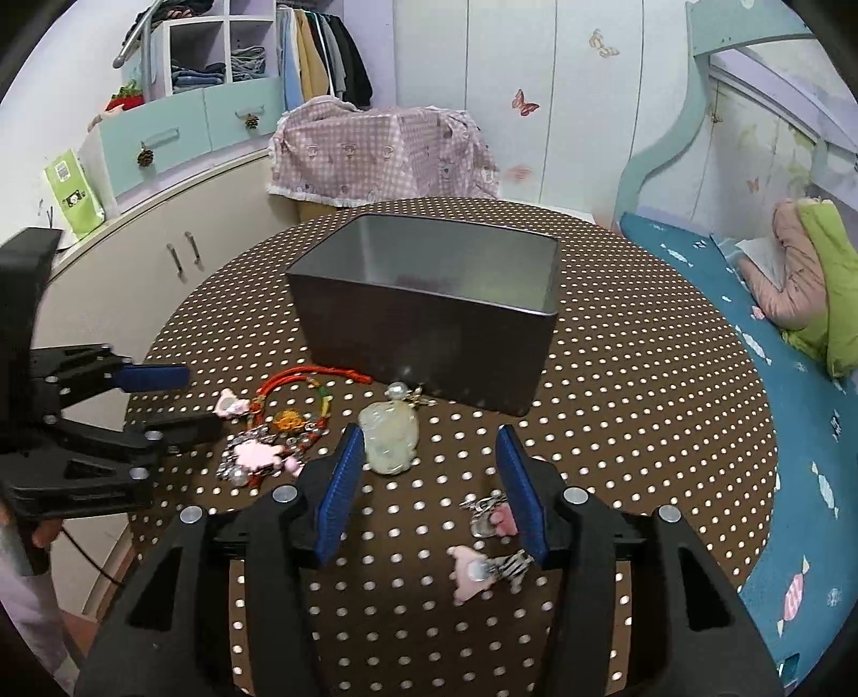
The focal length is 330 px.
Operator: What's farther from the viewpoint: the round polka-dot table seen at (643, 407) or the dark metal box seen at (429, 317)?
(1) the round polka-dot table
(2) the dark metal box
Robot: 1
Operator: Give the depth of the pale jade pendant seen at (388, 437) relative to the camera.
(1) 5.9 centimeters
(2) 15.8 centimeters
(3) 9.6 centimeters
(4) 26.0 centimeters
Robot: 2
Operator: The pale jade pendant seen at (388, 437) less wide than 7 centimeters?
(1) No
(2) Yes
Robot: 2
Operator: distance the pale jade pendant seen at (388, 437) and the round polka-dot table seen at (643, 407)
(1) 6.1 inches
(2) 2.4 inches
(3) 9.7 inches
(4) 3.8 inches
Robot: 1
